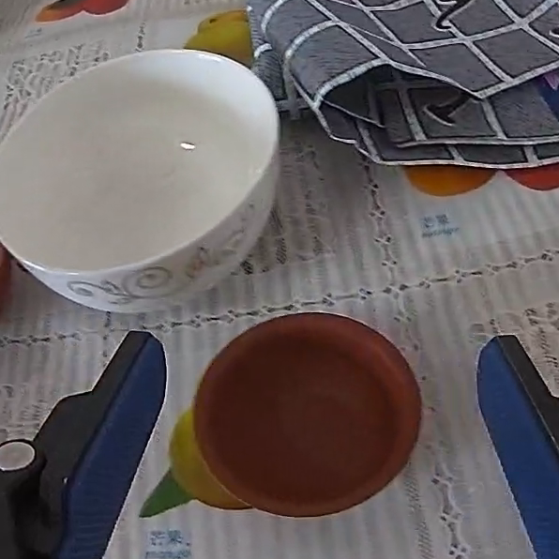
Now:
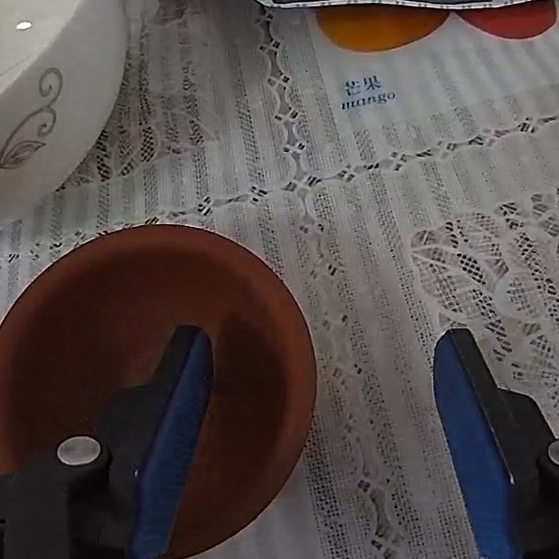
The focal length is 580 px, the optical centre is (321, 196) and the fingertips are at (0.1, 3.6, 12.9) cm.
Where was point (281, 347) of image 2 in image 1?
[398, 396]
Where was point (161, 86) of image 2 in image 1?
[289, 208]
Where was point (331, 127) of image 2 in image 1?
[414, 249]
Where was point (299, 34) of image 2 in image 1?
[391, 178]
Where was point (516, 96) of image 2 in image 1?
[540, 233]
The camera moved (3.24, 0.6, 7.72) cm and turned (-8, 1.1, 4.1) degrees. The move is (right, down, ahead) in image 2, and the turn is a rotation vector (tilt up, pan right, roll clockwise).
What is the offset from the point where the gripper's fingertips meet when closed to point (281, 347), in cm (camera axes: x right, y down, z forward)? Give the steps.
In image 1: (398, 396)
Lens distortion: small
Corrected for the turn = (398, 396) rotated by (8, -1.1, -4.1) degrees = (395, 303)
Parallax in x = 395 - 281 = 114 px
Pixels from centre = 395 - 321 = 74 px
Depth = (focal length × move right - pixels from centre × move ahead) / parallax = (580 × 3.24 - 74 × 7.72) / 114 = (1879.2 - 571.28) / 114 = 1307.92 / 114 = 11.5 cm
Right of the camera = (x - centre x) × depth / focal length = (281 - 321) × 11.5 / 580 = -0.8 cm
Down from the camera = (y - centre y) × depth / focal length = (347 - 196) × 11.5 / 580 = 3.0 cm
From the fingertips = (right, down, depth) - fingertips = (-0.8, 3.0, 11.5) - (0.1, 3.6, 12.9) = (-0.9, -0.6, -1.4) cm
If I closed now, would that point be between the fingertips? yes
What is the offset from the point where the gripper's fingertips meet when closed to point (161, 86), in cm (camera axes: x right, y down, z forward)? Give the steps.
In image 1: (289, 208)
Lens distortion: small
Corrected for the turn = (289, 208) rotated by (8, -1.1, -4.1) degrees = (276, 129)
Parallax in x = 276 - 161 = 115 px
Pixels from centre = 276 - 321 = -45 px
Depth = (focal length × move right - pixels from centre × move ahead) / parallax = (580 × 3.24 - (-45) × 7.72) / 115 = (1879.2 - (-347.4)) / 115 = 2226.6 / 115 = 19.4 cm
Right of the camera ≈ -5.6 cm
Down from the camera ≈ -3.8 cm
From the fingertips = (right, down, depth) - fingertips = (-5.6, -3.8, 19.4) - (0.1, 3.6, 12.9) = (-5.7, -7.4, 6.5) cm
If I closed now, would that point be between the fingertips? no
